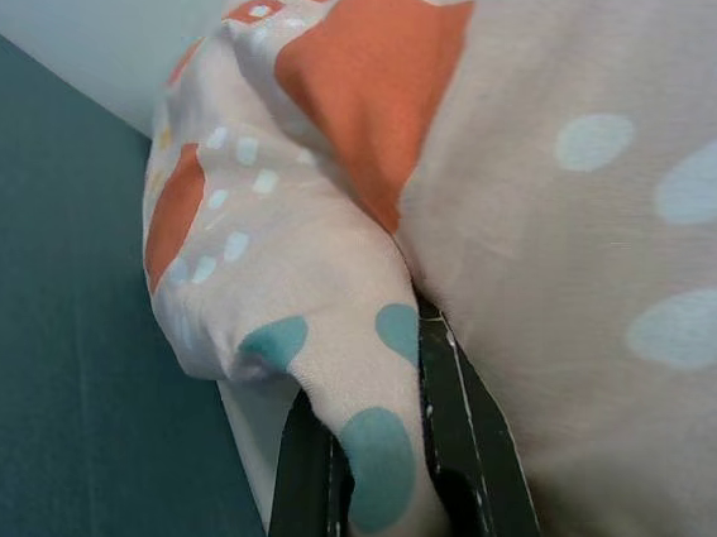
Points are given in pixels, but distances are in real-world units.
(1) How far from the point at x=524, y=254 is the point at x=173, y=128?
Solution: 5 inches
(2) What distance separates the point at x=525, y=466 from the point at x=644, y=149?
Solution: 2 inches
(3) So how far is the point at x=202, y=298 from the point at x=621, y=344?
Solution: 3 inches
